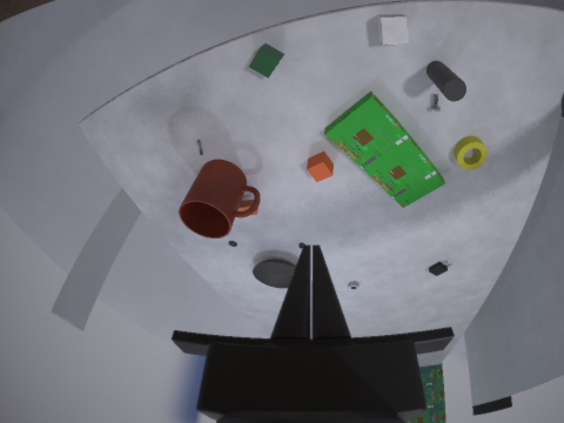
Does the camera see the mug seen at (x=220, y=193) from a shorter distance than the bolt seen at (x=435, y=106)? no
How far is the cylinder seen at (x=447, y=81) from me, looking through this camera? 22.8 cm
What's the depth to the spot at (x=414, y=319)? 82.5 cm
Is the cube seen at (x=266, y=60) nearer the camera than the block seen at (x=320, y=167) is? yes
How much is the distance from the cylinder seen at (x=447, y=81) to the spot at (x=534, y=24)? 18.9 cm
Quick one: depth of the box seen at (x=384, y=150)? 36.6 cm
